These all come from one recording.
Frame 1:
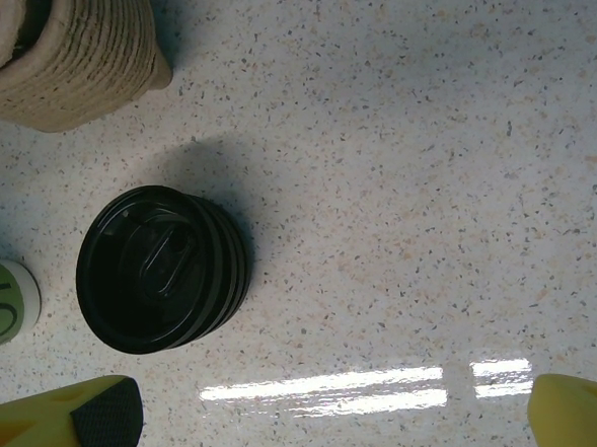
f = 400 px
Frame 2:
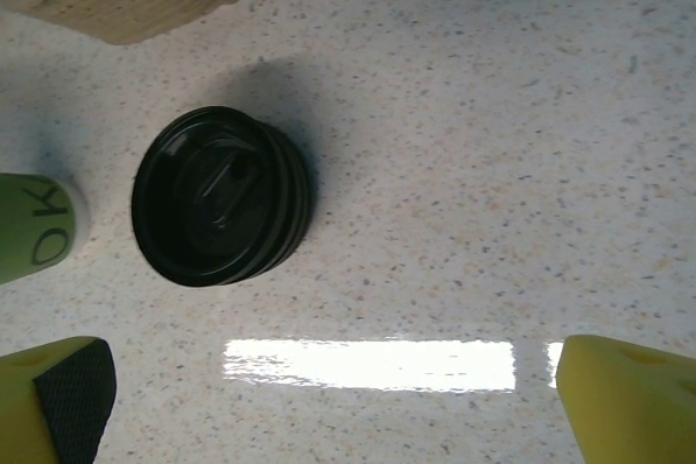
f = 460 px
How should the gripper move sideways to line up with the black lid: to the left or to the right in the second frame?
Left.

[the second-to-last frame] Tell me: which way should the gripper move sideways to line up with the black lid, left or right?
Left.

